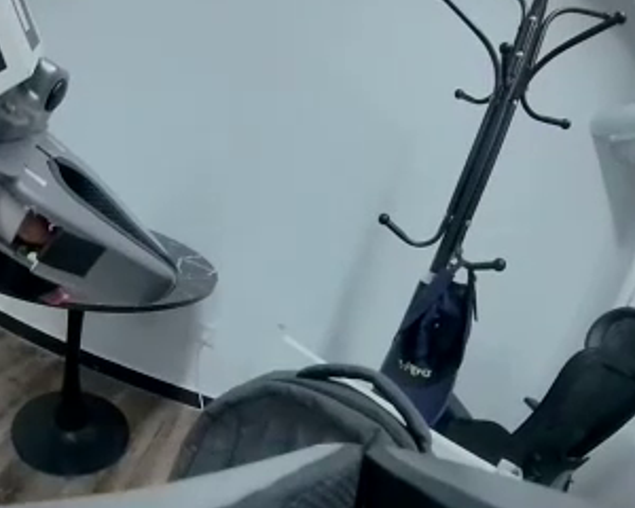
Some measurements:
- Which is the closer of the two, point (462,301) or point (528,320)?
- Should be point (462,301).
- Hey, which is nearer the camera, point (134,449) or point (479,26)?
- Point (134,449) is nearer the lens.
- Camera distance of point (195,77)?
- Close to 117.8 centimetres.
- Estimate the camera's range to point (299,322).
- It's roughly 136.8 centimetres from the lens.
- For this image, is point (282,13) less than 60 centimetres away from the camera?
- no
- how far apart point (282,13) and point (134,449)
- I get 175.6 centimetres.
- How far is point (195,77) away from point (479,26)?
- Estimated: 122.3 centimetres.
